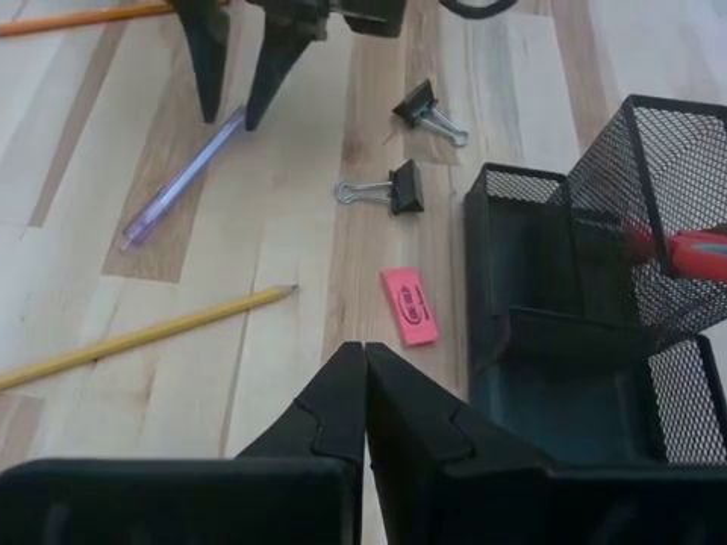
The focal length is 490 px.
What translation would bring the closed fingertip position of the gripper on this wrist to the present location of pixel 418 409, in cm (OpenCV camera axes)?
(0.8, 0.1, -3.6)

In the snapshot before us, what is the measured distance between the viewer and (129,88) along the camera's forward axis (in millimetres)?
343

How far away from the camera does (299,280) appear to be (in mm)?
294

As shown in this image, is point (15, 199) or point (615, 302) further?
point (15, 199)

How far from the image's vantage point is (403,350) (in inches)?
11.21

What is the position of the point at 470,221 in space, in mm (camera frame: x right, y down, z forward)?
(67, -32, 321)

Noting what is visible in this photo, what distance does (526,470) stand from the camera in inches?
1.63

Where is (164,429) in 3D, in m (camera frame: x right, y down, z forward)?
(-0.102, 0.080, 0.243)

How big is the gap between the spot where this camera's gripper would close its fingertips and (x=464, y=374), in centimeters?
18.7

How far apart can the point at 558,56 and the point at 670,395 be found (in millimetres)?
290

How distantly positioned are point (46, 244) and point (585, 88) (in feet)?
1.361

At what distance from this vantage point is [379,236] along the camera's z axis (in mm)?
318

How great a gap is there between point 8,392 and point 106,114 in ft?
0.646

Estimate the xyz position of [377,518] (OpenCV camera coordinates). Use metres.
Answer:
(0.007, 0.121, 0.242)

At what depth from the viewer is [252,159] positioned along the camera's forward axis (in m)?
0.330

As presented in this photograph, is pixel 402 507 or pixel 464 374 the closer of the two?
pixel 402 507

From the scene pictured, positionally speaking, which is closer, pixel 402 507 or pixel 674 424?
pixel 402 507

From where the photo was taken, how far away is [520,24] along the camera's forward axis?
44.2 cm

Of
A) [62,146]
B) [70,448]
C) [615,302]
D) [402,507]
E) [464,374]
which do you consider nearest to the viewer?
[402,507]

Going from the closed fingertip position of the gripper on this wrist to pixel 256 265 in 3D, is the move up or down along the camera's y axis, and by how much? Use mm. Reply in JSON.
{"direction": "up", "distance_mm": 23}

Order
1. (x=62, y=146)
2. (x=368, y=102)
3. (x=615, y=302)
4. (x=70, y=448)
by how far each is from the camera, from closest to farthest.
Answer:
(x=70, y=448) < (x=615, y=302) < (x=62, y=146) < (x=368, y=102)

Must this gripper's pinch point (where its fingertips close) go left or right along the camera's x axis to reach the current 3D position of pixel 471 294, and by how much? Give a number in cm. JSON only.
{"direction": "right", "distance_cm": 6.4}

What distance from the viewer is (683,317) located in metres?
0.243

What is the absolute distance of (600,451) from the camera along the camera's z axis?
27.1cm

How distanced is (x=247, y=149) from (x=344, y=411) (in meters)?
0.292

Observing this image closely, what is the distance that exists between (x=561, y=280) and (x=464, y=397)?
91 millimetres

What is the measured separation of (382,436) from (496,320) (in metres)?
0.194
